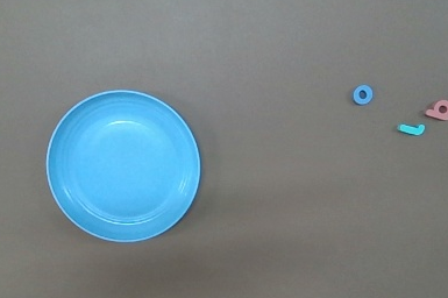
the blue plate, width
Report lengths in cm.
19.9 centimetres
